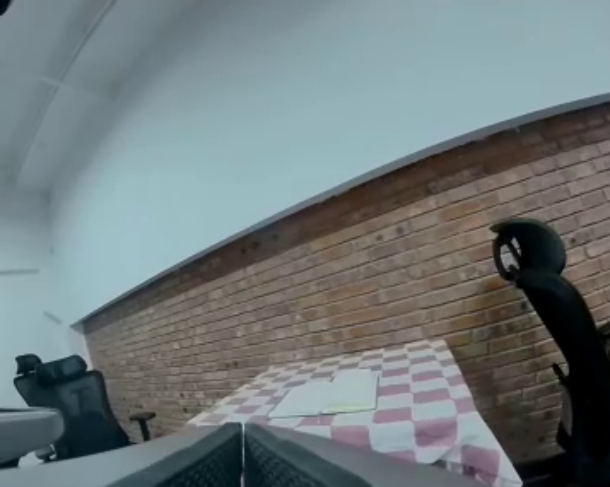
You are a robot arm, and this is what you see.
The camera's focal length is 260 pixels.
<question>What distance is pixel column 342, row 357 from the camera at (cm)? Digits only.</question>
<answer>104.6</answer>
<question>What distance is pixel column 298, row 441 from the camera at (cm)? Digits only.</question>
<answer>7.7</answer>
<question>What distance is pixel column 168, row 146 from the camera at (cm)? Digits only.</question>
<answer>141.3</answer>
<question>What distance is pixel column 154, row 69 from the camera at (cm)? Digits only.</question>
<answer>154.0</answer>
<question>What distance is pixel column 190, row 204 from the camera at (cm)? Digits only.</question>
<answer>131.1</answer>
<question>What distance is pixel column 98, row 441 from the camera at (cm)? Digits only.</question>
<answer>92.1</answer>
